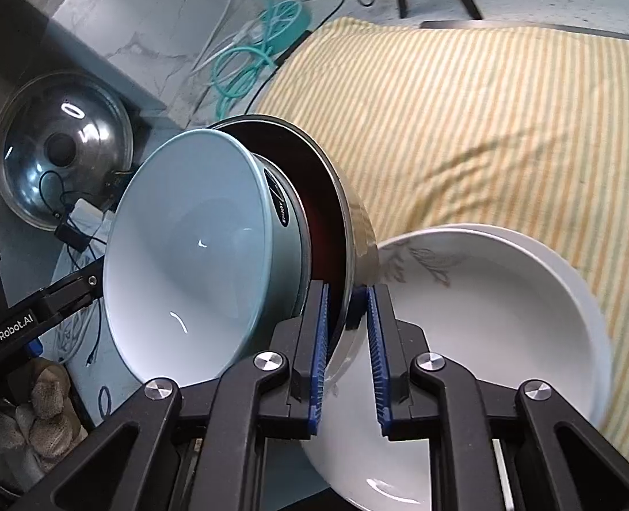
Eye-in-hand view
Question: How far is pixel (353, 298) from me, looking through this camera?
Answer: Approx. 12.5 centimeters.

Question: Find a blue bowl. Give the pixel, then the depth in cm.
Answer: (191, 254), 15.6 centimeters

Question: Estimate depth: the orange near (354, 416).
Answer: I'd need a view that shows the orange, and this one doesn't.

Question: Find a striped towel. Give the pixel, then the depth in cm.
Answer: (571, 138), 20.5 centimeters

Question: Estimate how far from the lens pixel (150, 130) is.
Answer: Approx. 66.0 centimeters.

